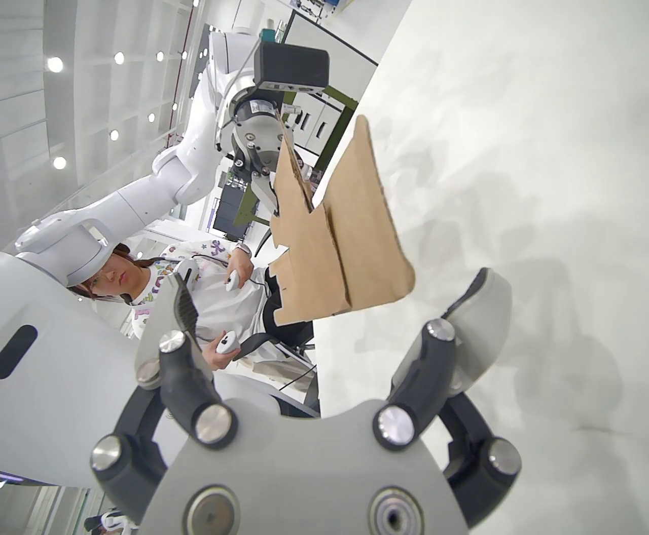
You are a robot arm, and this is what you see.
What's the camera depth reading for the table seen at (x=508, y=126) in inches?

8.0 inches

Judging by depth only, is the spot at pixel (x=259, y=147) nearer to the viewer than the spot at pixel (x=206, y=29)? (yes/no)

Yes

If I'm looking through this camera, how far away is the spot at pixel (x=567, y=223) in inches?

5.7 inches

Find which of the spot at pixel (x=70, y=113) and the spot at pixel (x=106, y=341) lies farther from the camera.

The spot at pixel (x=70, y=113)

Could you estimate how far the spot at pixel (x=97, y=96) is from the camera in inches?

138.4 inches

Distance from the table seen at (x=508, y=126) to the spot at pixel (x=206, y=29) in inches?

236.2 inches

